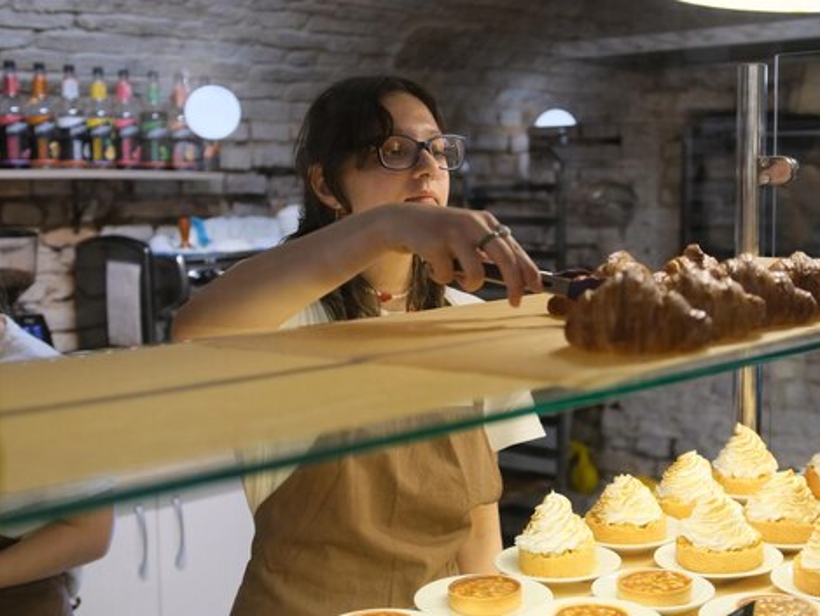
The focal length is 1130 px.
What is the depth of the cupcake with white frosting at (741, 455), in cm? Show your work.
Edges: (719, 484), (763, 440)
Actual size ≈ 10.7 cm
Size in pixels = √((763 - 719)² + (484 - 440)²) = 62 px
Depth = focal length × actual size / size in pixels = 1130 × 10.7 / 62 = 195.0 cm
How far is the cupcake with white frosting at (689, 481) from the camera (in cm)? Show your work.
Edges: (659, 502), (711, 465)
Actual size ≈ 10.9 cm
Size in pixels = √((711 - 659)² + (502 - 465)²) = 64 px
Depth = focal length × actual size / size in pixels = 1130 × 10.9 / 64 = 192.5 cm
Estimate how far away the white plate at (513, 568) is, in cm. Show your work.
Edges: (497, 564), (622, 564)
Actual size ≈ 18.8 cm
Size in pixels = 622 - 497 = 125 px
Depth = focal length × actual size / size in pixels = 1130 × 18.8 / 125 = 170.0 cm
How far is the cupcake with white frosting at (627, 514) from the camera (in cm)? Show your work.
Edges: (585, 516), (666, 516)
Actual size ≈ 12.9 cm
Size in pixels = 666 - 585 = 81 px
Depth = focal length × actual size / size in pixels = 1130 × 12.9 / 81 = 180.0 cm
